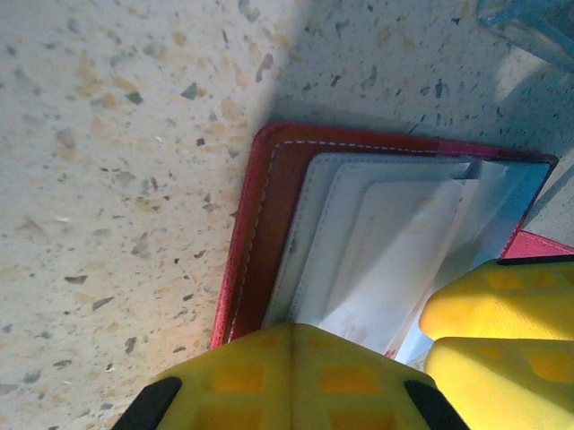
Can you tell how far pixel (199, 170) is from the camera?
Answer: About 63 mm
Say the depth of pixel (282, 250).
Answer: About 81 mm
Find the depth of pixel (358, 46).
Answer: About 70 mm
When you look at this picture and think about how far things are from the camera, which would you say is nearer, pixel (352, 132) or pixel (457, 103)?
Answer: Pixel (352, 132)
Any idea how far pixel (462, 179) is from pixel (331, 12)?
Answer: About 76 mm
